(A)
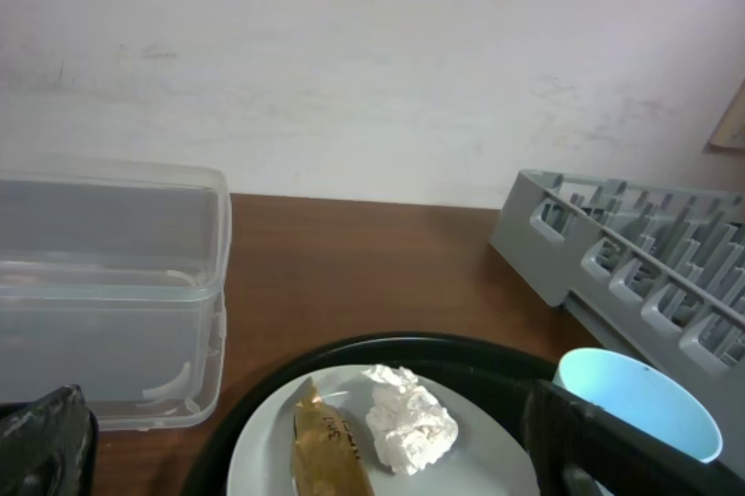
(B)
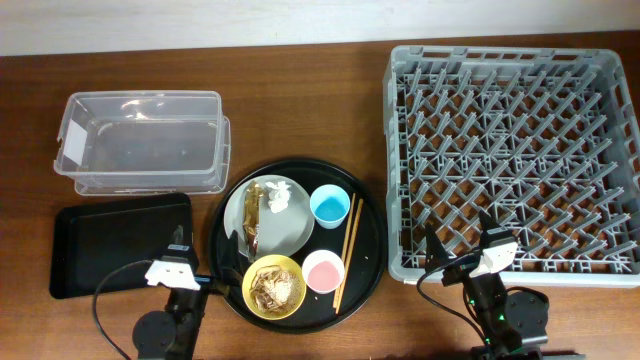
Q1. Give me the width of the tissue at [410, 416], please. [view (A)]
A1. It measures about 2.4 inches.

